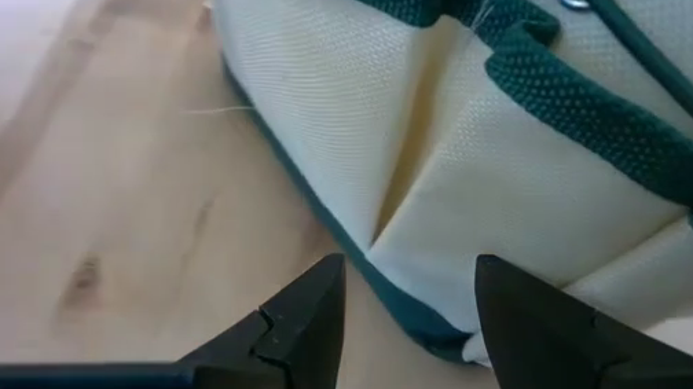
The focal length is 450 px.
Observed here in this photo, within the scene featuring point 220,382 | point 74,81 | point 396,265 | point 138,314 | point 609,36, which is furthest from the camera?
point 74,81

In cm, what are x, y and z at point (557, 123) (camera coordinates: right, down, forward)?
(3.4, -1.1, 6.9)

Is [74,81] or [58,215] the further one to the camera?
[74,81]

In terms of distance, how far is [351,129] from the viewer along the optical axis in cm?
10.8

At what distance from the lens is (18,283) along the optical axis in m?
0.136

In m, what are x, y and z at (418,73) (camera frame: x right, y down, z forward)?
(0.014, -0.024, 0.087)

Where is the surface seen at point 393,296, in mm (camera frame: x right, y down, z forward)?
(15, 32, 138)

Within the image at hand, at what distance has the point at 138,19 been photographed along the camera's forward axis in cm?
21.6

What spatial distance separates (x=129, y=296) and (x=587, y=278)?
5.03 inches

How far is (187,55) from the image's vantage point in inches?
8.20

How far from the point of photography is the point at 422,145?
0.096 metres

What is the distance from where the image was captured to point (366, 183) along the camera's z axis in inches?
4.42

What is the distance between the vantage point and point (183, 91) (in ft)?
0.641

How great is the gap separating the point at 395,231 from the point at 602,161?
5.2 centimetres

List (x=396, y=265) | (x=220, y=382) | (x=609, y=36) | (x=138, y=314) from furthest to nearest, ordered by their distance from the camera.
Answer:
1. (x=138, y=314)
2. (x=396, y=265)
3. (x=609, y=36)
4. (x=220, y=382)

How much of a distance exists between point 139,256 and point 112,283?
0.012m

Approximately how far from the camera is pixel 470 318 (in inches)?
4.54

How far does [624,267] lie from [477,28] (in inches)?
1.90

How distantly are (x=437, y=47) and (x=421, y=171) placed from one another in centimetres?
2.7

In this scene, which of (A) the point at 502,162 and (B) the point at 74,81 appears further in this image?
(B) the point at 74,81

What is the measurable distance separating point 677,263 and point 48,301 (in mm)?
157

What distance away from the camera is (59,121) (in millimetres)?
173

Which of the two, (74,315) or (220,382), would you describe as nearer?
(220,382)
